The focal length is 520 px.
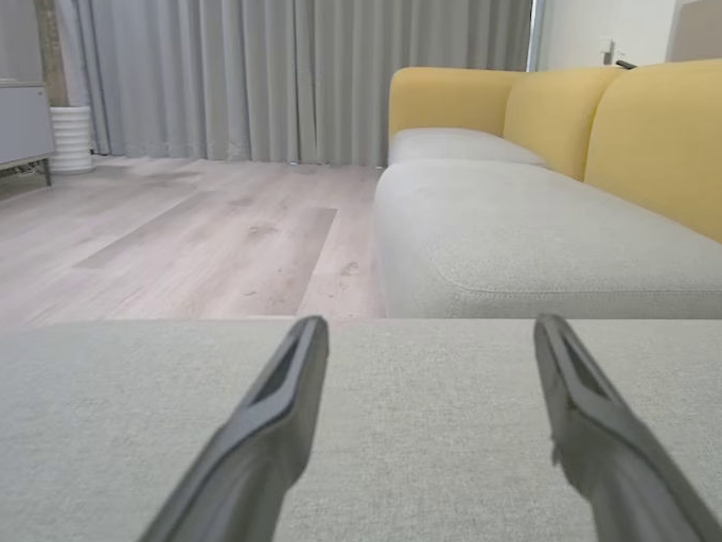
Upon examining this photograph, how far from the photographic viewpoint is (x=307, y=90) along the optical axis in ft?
11.759

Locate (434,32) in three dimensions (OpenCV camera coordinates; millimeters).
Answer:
(486, -1577, 3423)

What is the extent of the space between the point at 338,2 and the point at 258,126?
3.156 feet

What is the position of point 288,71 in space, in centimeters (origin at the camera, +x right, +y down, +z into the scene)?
(-46.7, -132.1, 355.2)

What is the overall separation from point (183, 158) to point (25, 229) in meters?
1.802

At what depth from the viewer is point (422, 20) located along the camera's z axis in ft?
11.176

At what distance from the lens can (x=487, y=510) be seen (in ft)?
0.769

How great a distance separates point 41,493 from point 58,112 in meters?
3.160

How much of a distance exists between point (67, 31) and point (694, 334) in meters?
4.049

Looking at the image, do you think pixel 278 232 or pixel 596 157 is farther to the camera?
pixel 278 232

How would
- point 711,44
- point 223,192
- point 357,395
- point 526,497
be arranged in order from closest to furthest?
point 526,497, point 357,395, point 711,44, point 223,192

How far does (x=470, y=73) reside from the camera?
275.8 centimetres

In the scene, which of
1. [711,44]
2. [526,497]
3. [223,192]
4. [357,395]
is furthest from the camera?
[223,192]

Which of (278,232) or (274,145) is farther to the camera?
(274,145)

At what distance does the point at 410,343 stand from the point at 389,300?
0.524 m

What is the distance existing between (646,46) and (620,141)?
28.91 inches

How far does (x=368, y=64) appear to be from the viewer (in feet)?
11.523

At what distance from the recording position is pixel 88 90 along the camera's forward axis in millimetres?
3656

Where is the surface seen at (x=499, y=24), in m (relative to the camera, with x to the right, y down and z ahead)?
(0.921, -1.637, 3.384)

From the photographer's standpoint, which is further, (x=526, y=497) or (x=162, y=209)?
(x=162, y=209)

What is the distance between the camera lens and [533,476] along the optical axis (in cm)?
25.3

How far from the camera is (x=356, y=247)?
188.2 cm

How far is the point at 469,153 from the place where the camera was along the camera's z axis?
1.850 m
